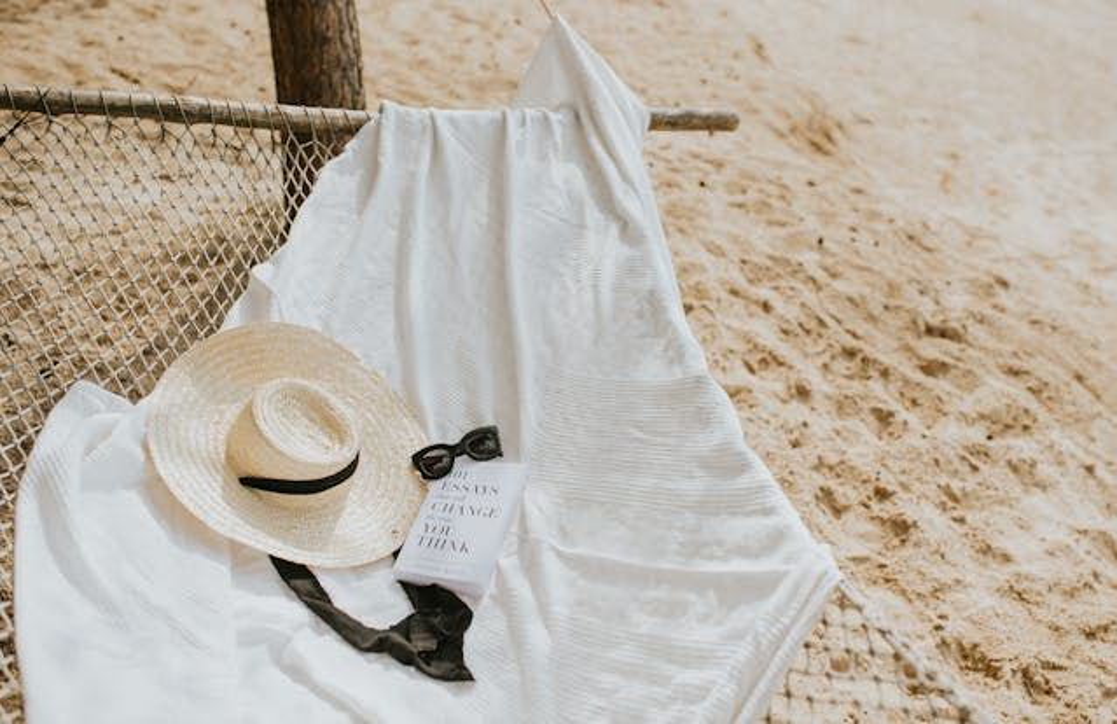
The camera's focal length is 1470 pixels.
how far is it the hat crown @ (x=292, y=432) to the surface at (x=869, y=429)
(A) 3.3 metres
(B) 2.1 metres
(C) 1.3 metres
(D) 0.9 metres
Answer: C
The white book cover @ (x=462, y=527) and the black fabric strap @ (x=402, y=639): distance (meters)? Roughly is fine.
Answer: 0.2 metres
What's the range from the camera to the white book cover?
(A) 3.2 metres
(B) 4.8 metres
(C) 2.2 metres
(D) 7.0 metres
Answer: C
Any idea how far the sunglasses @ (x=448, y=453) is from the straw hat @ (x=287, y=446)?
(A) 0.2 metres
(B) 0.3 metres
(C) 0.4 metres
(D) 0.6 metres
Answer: B
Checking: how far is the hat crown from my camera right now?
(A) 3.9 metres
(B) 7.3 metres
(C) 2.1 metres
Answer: C
